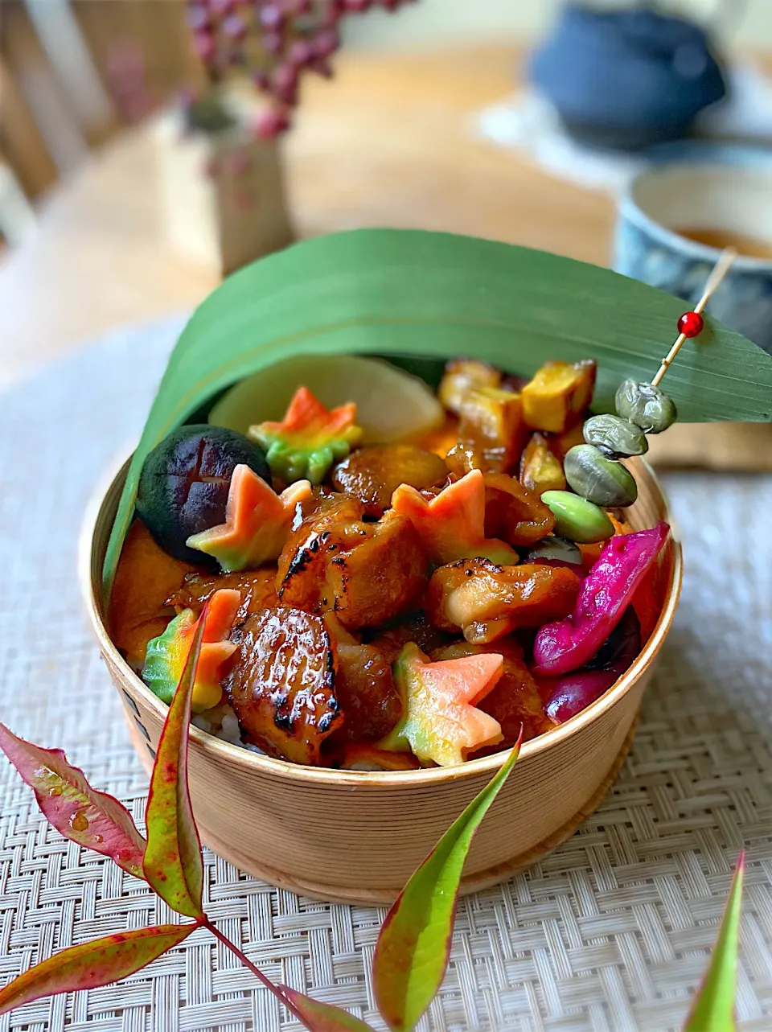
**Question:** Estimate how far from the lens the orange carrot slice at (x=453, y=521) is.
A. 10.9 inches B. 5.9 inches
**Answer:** A

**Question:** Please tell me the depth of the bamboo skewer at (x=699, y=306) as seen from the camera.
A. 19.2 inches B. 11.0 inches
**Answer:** B

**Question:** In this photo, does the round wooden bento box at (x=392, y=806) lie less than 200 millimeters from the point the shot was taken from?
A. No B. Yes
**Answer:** A

